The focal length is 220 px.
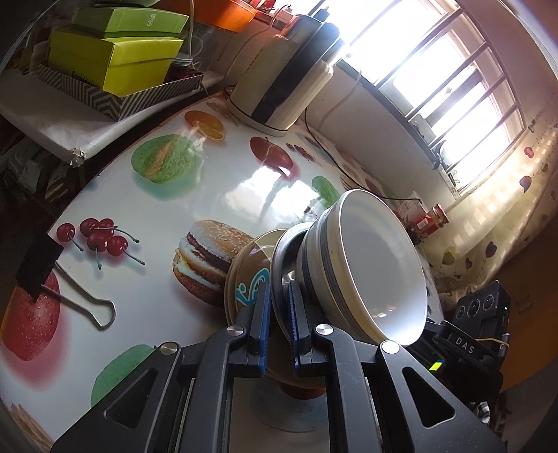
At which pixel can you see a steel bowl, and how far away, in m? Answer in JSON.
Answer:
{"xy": [281, 265], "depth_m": 0.129}

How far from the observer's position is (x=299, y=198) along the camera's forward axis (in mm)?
311

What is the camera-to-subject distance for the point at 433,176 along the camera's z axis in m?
0.616

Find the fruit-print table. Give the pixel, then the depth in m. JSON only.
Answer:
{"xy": [146, 195], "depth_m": 0.173}

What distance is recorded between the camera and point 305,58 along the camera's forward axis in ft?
0.705

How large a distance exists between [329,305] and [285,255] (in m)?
0.046

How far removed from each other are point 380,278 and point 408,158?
2.086 feet

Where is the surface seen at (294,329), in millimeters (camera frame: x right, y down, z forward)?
(7, 39, 80)

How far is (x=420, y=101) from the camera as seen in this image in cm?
46.1

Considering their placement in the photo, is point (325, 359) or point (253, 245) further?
point (253, 245)

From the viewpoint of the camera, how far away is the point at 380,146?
1.932 feet

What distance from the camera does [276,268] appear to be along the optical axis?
0.126m

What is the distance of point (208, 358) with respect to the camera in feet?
0.197

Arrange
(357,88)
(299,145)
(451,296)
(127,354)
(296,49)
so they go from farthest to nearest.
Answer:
(451,296)
(357,88)
(299,145)
(296,49)
(127,354)

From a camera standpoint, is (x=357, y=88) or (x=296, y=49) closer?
(x=296, y=49)

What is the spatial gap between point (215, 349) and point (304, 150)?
0.430m

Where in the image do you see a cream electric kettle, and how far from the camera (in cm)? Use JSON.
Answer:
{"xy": [279, 87], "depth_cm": 25.3}

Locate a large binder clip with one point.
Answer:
(80, 303)

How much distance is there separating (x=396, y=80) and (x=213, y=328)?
0.782 meters

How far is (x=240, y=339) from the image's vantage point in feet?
0.241

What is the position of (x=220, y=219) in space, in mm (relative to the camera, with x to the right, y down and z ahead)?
(-57, -15, 210)
